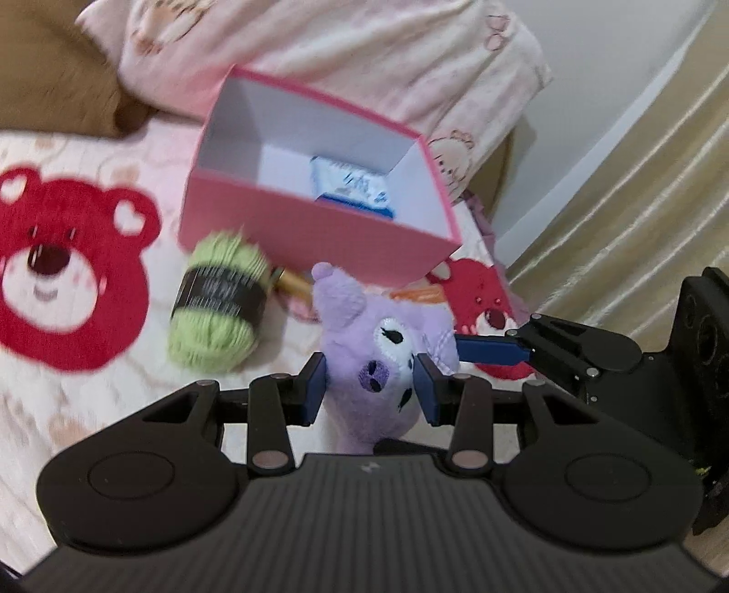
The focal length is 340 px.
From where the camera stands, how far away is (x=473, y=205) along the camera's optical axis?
0.624 m

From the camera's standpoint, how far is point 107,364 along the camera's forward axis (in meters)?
0.210

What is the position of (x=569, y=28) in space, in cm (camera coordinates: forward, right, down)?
(50.1, 45.5, -57.3)

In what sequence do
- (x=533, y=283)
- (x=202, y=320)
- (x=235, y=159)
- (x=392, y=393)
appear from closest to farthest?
1. (x=392, y=393)
2. (x=202, y=320)
3. (x=235, y=159)
4. (x=533, y=283)

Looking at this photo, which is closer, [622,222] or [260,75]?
[260,75]

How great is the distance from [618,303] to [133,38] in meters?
0.969

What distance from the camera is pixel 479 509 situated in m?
0.046

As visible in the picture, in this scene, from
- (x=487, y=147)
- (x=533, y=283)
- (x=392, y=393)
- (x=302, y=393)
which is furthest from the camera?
(x=533, y=283)

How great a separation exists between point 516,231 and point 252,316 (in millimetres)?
976

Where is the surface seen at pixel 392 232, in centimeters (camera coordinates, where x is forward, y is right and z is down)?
(32.4, 2.4, -4.9)

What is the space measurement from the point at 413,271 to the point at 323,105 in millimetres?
239

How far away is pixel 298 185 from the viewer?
42.5cm

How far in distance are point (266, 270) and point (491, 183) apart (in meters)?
0.684

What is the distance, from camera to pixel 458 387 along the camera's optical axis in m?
0.106

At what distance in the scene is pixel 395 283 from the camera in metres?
0.413

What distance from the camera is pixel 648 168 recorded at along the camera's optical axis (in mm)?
522

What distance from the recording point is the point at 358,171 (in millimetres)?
479

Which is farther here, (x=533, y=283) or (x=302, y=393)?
(x=533, y=283)

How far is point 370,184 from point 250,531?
1.554 ft

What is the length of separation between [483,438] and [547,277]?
0.805 metres

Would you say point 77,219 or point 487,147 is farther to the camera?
point 487,147

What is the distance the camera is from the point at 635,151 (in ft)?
1.811

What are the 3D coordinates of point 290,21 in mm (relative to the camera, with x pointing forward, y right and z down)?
(314, -92, -316)
